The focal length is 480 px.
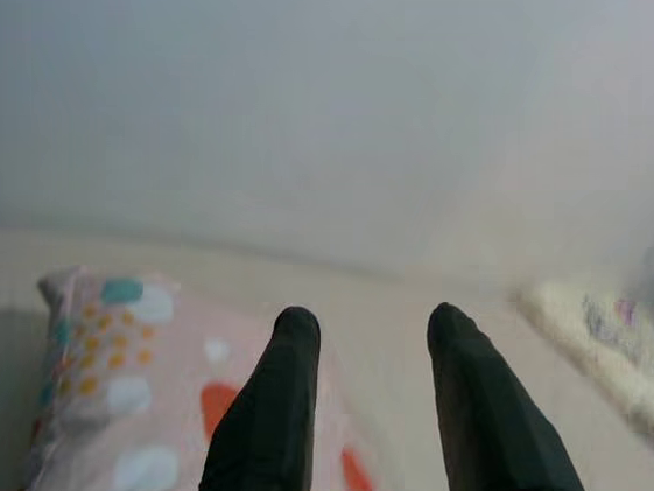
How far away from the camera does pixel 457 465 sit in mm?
76

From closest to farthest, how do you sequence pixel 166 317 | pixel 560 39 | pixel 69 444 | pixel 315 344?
pixel 315 344
pixel 69 444
pixel 166 317
pixel 560 39

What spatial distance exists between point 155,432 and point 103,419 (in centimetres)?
4.2

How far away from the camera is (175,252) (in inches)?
31.79

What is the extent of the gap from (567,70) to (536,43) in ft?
0.28

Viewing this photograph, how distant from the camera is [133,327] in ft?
1.48

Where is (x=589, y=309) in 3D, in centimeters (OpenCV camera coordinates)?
(71.0, 17.4, 127.3)

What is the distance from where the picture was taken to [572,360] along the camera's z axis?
1.09 meters

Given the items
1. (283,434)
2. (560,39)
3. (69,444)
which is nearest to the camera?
(283,434)

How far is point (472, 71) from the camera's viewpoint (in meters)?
0.82

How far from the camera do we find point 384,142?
85.3 cm

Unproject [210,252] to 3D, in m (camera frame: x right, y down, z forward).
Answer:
(-0.206, 0.012, 0.842)

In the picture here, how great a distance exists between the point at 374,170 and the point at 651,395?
2.659 feet

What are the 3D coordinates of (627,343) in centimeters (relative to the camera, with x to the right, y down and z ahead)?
(77.7, 25.4, 121.3)

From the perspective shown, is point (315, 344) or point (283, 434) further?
point (315, 344)

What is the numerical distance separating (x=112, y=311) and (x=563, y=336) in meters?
1.05

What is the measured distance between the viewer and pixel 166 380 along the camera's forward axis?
16.60 inches

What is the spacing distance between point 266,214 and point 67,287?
454 mm

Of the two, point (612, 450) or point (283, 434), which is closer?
point (283, 434)

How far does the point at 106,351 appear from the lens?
0.42 meters

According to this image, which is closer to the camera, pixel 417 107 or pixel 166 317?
pixel 166 317

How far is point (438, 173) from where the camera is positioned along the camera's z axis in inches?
36.12

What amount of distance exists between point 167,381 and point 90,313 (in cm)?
10.2
